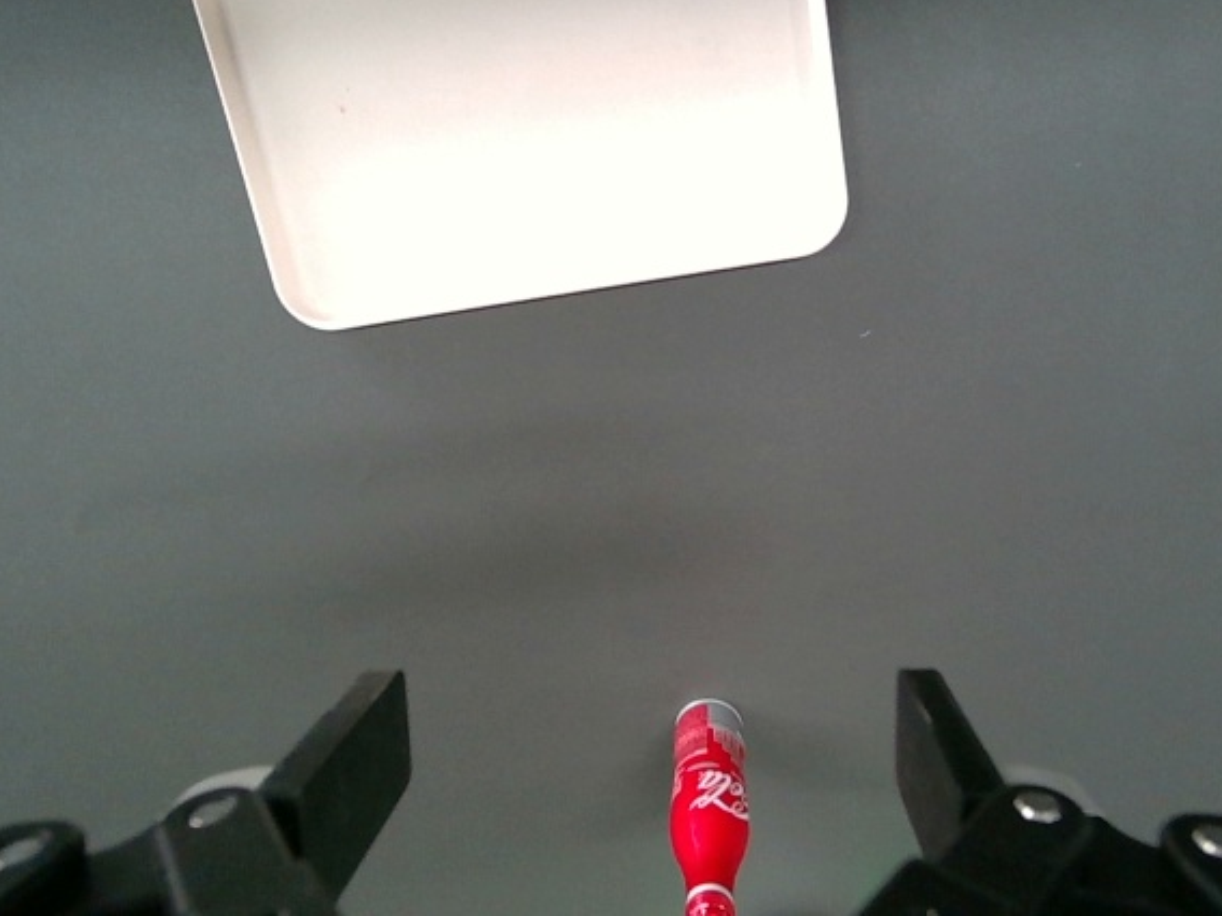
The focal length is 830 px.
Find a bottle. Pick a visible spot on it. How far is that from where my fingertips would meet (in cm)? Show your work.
Where the fingertips would meet: pixel (643, 685), depth ≈ 15.5 cm
Bottle: pixel (707, 792), depth ≈ 54.0 cm
Forward = object depth - fingertip depth = 54.0 - 15.5 = 38.5 cm
Right of the fingertips ≈ 1.8 cm
Down from the fingertips ≈ 20.3 cm
Distance = sqrt(forward^2 + right^2 + down^2) = sqrt(38.5^2 + 1.8^2 + 20.3^2) = 43.6 cm
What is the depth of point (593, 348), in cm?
56.6
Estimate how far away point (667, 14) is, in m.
0.51
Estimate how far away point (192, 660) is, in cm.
62.5
